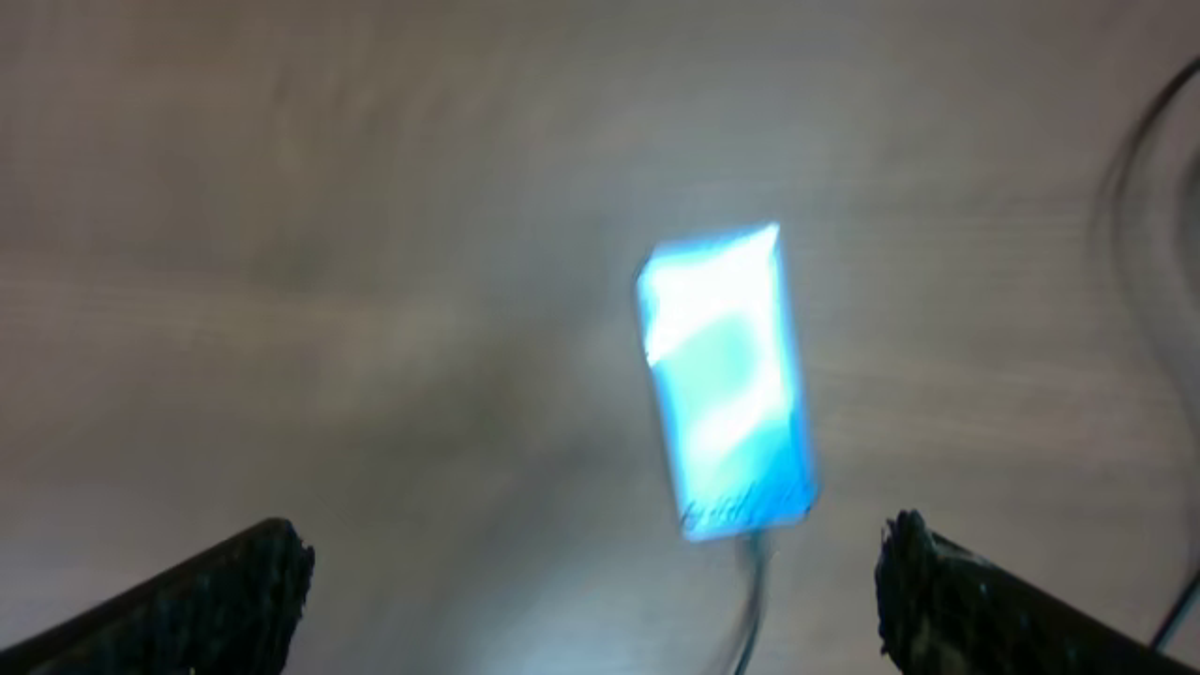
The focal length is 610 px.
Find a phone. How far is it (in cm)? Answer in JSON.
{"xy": [719, 336], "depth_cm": 34.2}
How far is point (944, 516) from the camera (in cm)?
35.3
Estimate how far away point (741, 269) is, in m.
0.342
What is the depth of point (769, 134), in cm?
35.0
